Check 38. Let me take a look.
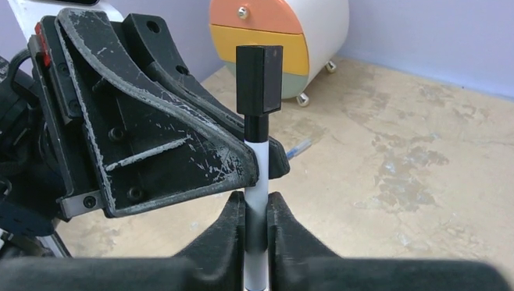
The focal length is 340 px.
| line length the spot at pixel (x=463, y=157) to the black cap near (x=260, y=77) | 0.533 m |
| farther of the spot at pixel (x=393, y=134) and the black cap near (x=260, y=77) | the spot at pixel (x=393, y=134) |
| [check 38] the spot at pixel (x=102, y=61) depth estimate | 0.147 m |
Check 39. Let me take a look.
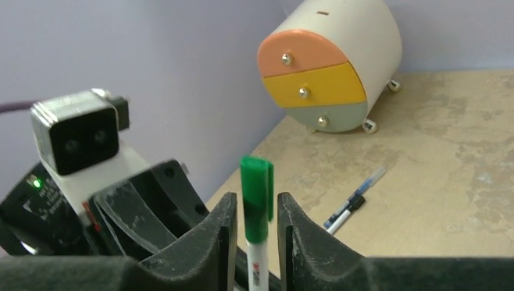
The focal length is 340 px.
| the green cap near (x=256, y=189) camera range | 0.136 m |
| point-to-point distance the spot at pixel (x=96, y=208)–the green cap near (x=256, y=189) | 0.115 m |
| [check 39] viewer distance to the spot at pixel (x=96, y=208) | 0.198 m |
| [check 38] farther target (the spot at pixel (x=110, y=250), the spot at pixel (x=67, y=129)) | the spot at pixel (x=110, y=250) |
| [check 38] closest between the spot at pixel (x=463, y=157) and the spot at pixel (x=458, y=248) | the spot at pixel (x=458, y=248) |
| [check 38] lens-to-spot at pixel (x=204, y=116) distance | 0.132 m |
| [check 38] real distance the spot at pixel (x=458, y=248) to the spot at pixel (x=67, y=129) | 0.468 m |
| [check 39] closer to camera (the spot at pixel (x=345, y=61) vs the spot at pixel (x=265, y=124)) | the spot at pixel (x=345, y=61) |
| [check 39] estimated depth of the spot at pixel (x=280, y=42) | 0.612 m |
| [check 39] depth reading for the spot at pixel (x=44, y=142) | 0.195 m |
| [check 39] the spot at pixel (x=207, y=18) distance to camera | 0.813 m |
